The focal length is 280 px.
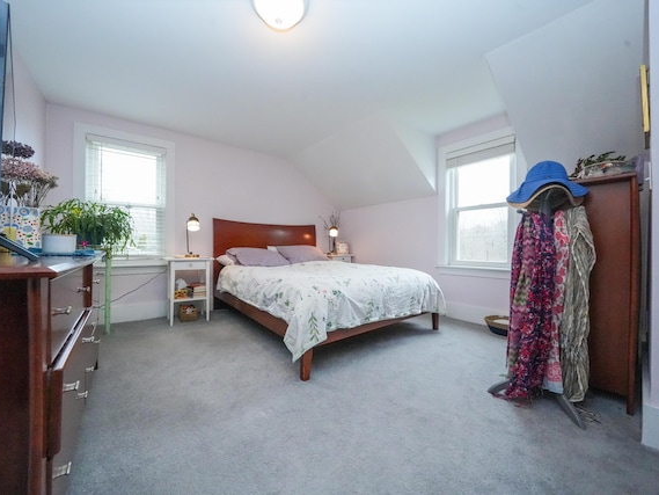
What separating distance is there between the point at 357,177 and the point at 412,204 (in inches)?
36.9

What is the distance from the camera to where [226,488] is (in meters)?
1.06

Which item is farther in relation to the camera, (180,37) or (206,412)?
(180,37)

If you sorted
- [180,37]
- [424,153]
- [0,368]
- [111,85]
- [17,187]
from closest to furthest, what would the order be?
[0,368] < [17,187] < [180,37] < [111,85] < [424,153]

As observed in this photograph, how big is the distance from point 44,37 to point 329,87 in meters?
2.18

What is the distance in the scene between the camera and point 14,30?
1.90m

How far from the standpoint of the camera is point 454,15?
1.83 metres

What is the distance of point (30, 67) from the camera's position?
90.1 inches

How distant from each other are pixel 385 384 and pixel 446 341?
115 cm

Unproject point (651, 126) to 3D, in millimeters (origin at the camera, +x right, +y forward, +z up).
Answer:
(1517, 1346, 569)

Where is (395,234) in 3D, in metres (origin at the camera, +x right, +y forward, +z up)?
(1.02, 4.33, 0.20)

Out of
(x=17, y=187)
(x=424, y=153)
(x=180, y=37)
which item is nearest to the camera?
(x=17, y=187)

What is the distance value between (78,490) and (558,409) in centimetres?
235

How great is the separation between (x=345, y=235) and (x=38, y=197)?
416cm

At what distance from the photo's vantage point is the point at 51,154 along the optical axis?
284 cm

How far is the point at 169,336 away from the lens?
2.72m

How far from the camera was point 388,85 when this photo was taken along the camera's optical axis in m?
2.61

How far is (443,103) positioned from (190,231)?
11.1 ft

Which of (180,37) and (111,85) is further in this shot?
(111,85)

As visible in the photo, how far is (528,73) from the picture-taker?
2.25 m

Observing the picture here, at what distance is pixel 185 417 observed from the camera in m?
1.47

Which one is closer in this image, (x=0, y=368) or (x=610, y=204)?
(x=0, y=368)

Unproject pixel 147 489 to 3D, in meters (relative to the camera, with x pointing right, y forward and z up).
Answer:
(-0.70, 1.04, -0.92)
